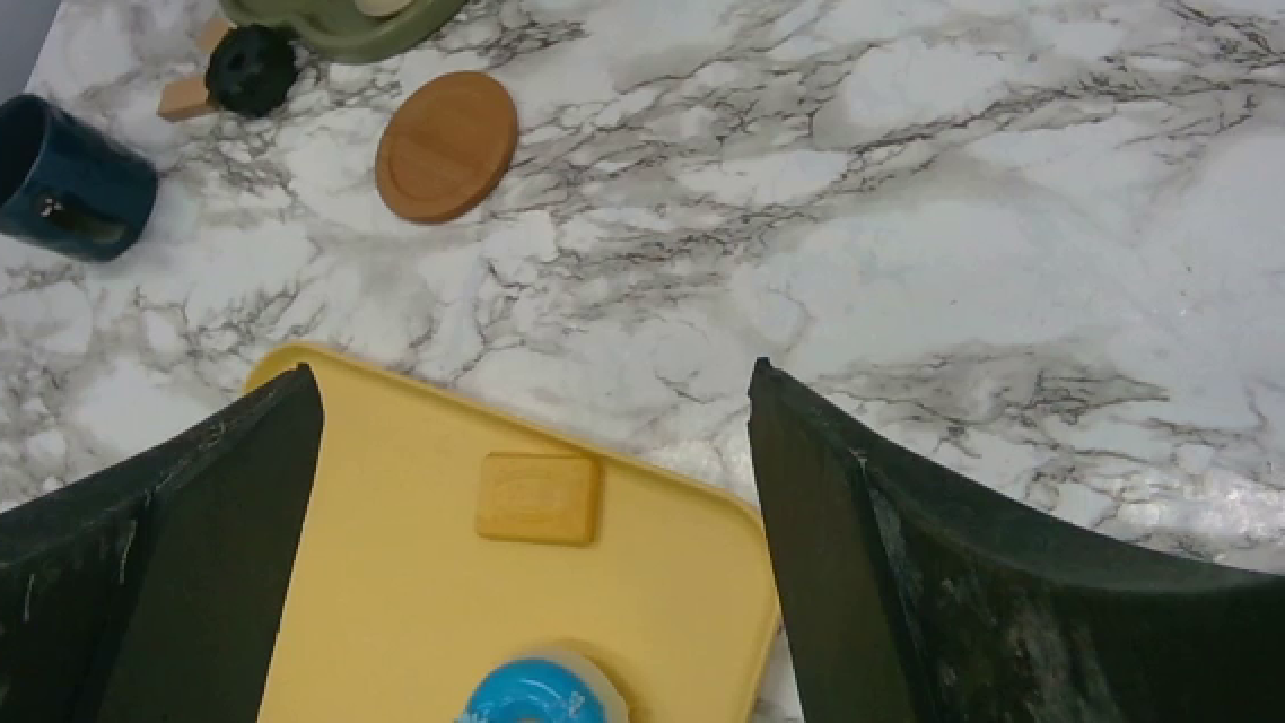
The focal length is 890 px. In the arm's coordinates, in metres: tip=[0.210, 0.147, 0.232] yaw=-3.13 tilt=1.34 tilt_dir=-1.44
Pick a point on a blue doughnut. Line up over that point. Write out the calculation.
Blue doughnut: pixel (540, 690)
Where the gripper would land: (830, 548)
Gap right in the image ≈ -0.106 m
Gap up in the image ≈ -0.046 m
Image right, in the arm's axes = (cos(yaw), sin(yaw)) = (cos(-3.13), sin(-3.13)) = (-1.000, -0.012)
Image up, in the arm's axes = (-sin(yaw), cos(yaw)) = (0.012, -1.000)
Move = gap right * image right + gap up * image up = -0.106 * (-1.000, -0.012) + (-0.046) * (0.012, -1.000) = (0.105, 0.047) m
New position = tip + move = (0.210, 0.147) + (0.105, 0.047) = (0.315, 0.194) m
Length of the move = sqrt(0.105^2 + 0.047^2) = 0.115 m
Lined up already (within 0.02 m)? 0.115 >= 0.02, so no
